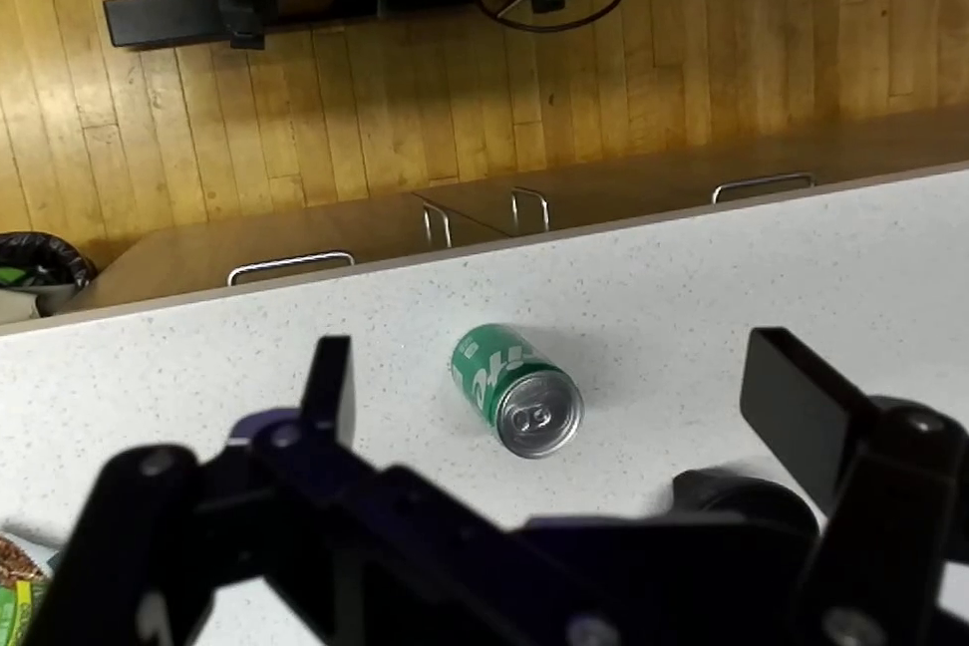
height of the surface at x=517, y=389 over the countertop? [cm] Measured up from the countertop, the surface at x=517, y=389 is at 10.7 centimeters.
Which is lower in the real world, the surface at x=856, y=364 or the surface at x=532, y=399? The one that's lower is the surface at x=856, y=364.
